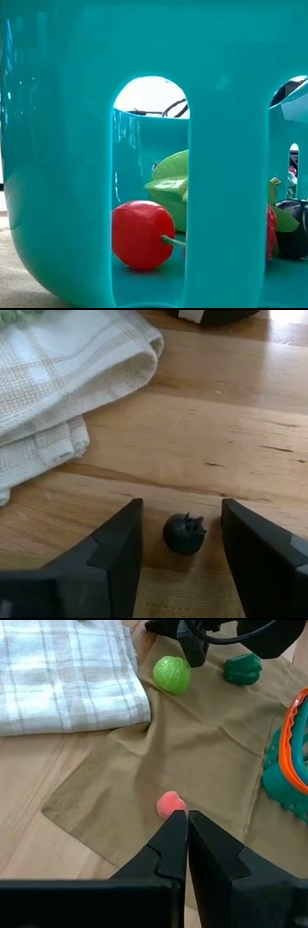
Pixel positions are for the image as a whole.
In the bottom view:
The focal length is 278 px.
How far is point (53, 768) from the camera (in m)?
0.301
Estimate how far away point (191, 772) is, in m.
0.362
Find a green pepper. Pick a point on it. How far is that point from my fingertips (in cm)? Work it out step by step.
Where the fingertips would meet: at (191, 825), depth ~ 11.0 cm
Green pepper: at (242, 668), depth ~ 41.5 cm
Ahead = object depth - fingertip depth = 41.5 - 11.0 = 30.5 cm
Right of the fingertips ~ 10.5 cm
Down from the fingertips ~ -18.1 cm
Distance = sqrt(ahead**2 + right**2 + down**2) = sqrt(30.5**2 + 10.5**2 + (-18.1)**2) = 37.0 cm
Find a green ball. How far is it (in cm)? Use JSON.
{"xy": [172, 674], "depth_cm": 35.7}
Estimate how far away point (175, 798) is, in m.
0.318
